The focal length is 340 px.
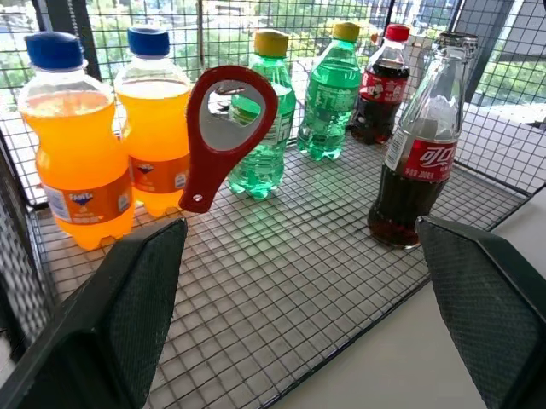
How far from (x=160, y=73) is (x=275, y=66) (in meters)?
0.097

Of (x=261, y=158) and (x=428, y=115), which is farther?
(x=261, y=158)

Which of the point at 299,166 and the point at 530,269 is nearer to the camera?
the point at 530,269

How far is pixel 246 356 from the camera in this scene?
0.702ft

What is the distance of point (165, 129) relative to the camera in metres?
0.267

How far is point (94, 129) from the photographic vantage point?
227 mm

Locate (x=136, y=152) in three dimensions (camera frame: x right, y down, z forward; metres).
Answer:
(-0.112, -0.043, 0.273)

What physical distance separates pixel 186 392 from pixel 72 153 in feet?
0.571

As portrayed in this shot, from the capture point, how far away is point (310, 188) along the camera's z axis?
39.0 centimetres

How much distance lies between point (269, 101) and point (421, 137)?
0.428ft

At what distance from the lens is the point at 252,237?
12.19 inches

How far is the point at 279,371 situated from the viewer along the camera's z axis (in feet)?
0.682

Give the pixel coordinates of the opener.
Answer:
[226, 129]

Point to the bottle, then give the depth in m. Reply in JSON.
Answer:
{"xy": [419, 163], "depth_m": 0.269}

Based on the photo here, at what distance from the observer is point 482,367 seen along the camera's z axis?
0.233 feet

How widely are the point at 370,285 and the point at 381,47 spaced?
1.079ft

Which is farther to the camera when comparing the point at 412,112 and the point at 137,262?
the point at 412,112

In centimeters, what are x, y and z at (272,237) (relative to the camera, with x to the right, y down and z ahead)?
(-0.1, 3.0, 31.2)

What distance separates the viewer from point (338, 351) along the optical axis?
0.222 meters
